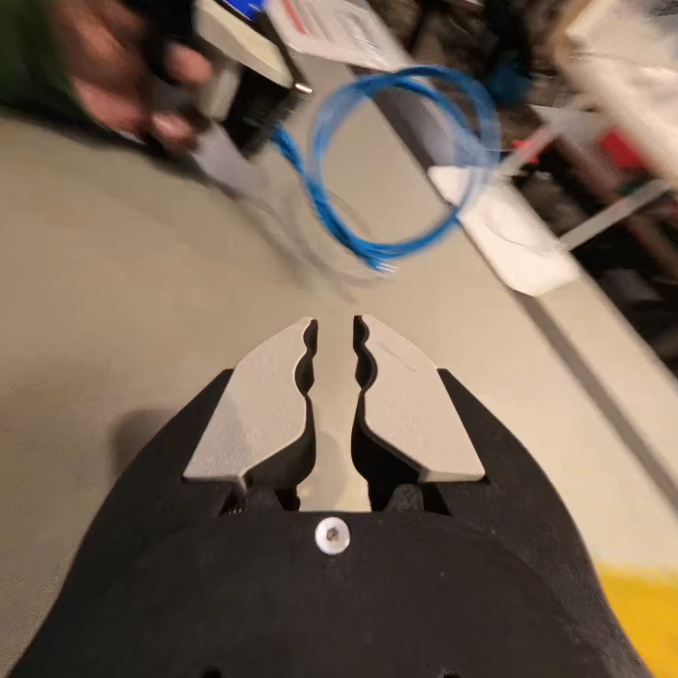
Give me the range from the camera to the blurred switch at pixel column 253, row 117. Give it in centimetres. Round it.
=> 21 cm or so.
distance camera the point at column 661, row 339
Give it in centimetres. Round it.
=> About 149 cm from the camera.
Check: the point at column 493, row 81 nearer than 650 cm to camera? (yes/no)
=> Yes.
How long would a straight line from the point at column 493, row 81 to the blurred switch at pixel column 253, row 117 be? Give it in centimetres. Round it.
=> approx 419 cm
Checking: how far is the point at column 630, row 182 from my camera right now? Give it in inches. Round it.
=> 45 in.
